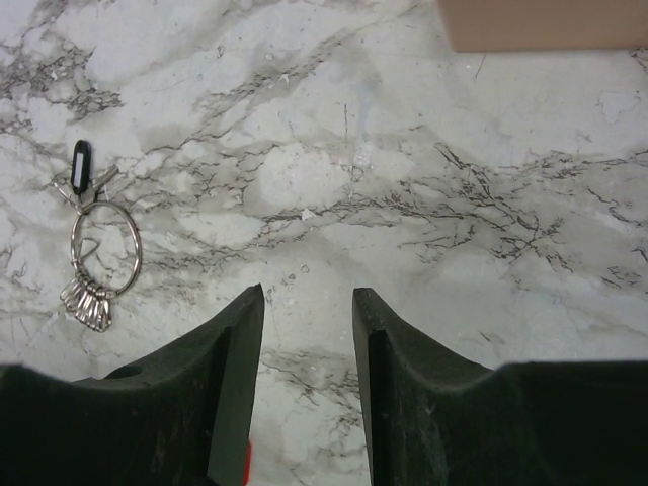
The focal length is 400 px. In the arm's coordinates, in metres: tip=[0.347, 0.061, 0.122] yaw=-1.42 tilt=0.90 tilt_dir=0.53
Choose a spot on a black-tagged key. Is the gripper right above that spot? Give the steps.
Black-tagged key: pixel (79, 179)
Spot straight below the gripper: (385, 263)
Gap right in the image ≈ -0.274 m
Gap up in the image ≈ 0.064 m
Image right, in the arm's axes = (cos(yaw), sin(yaw)) = (cos(-1.42), sin(-1.42)) = (0.150, -0.989)
Image up, in the arm's axes = (-sin(yaw), cos(yaw)) = (0.989, 0.150)
Move = gap right × image right + gap up × image up = -0.274 × (0.150, -0.989) + 0.064 × (0.989, 0.150) = (0.022, 0.281) m
Goal = tip + move = (0.347, 0.061) + (0.022, 0.281) = (0.369, 0.342) m
Distance to move = √(0.022² + 0.281²) = 0.282 m
Lined up (within 0.02 m)? 0.282 ≥ 0.02, so no
